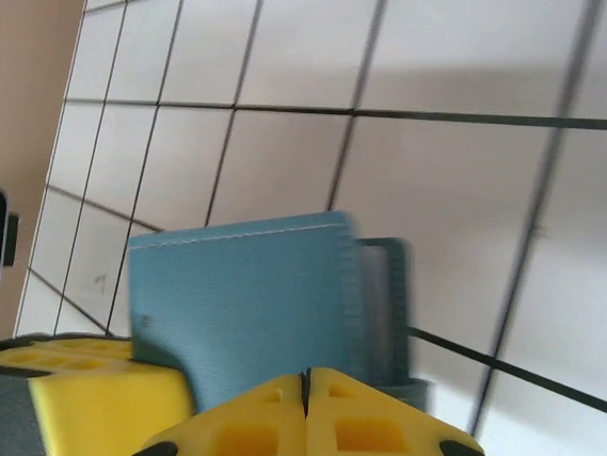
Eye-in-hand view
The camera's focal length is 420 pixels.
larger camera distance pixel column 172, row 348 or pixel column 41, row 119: Pixel column 41, row 119
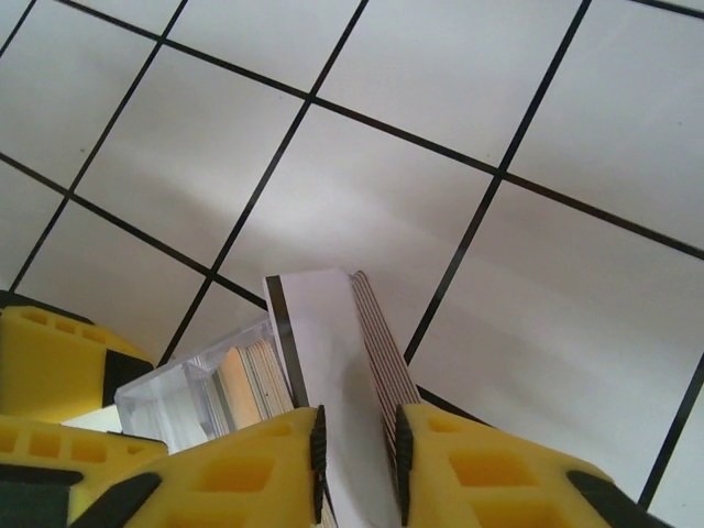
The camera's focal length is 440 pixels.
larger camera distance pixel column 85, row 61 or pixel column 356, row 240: Pixel column 85, row 61
